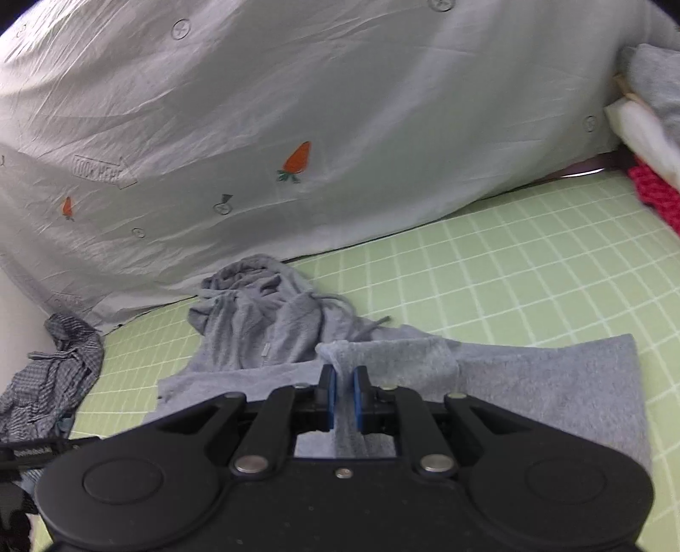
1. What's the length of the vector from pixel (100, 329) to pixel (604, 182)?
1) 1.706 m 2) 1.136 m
2)
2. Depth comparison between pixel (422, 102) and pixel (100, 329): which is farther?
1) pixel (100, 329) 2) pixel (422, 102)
1)
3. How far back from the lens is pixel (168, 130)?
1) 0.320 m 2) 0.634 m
1)
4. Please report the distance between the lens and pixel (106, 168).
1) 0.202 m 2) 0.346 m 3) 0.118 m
2)
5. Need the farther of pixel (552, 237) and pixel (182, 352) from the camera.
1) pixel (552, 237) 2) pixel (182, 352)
2)
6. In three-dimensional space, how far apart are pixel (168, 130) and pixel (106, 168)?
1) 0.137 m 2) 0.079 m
1)
